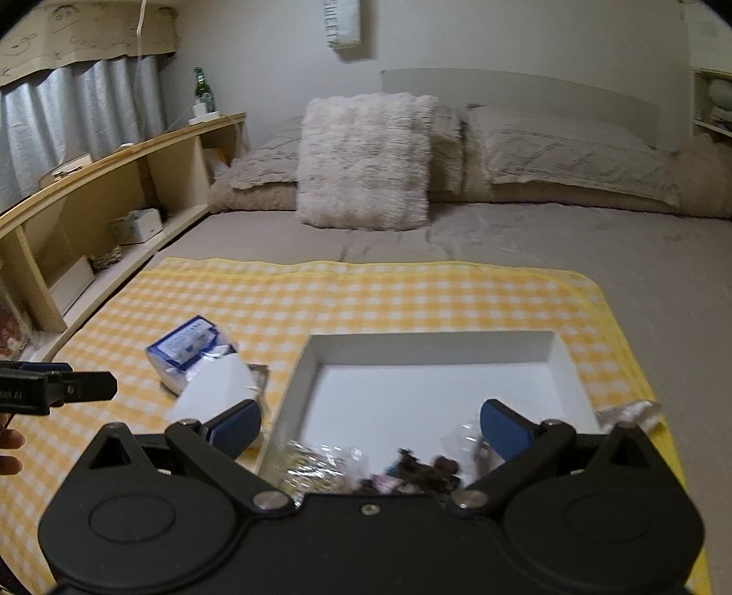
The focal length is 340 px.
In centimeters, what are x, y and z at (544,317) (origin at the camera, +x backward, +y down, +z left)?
(-48.6, -0.1, -26.7)

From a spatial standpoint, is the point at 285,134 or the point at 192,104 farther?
the point at 192,104

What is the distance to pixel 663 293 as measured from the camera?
1.610 feet

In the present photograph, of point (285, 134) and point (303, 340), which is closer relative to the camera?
point (303, 340)

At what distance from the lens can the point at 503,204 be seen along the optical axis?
0.894 m

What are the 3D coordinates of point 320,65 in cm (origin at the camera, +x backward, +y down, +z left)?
(-100.7, -94.9, 19.9)

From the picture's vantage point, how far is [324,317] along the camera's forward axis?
547mm

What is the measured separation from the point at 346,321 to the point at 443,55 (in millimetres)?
1073

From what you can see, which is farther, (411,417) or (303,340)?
(303,340)

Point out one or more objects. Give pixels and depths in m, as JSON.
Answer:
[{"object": "mask", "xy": [214, 385], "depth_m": 0.387}, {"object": "box", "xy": [429, 343], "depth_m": 0.419}]

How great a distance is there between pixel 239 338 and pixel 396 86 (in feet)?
3.493

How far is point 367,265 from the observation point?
2.195 feet

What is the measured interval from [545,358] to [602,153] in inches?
32.20

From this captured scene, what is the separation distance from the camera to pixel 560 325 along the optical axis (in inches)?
18.51

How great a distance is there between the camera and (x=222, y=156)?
117.9cm

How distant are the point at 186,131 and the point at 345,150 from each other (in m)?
0.547

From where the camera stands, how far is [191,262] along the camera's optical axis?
2.391ft

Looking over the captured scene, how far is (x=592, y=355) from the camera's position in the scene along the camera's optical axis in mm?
408
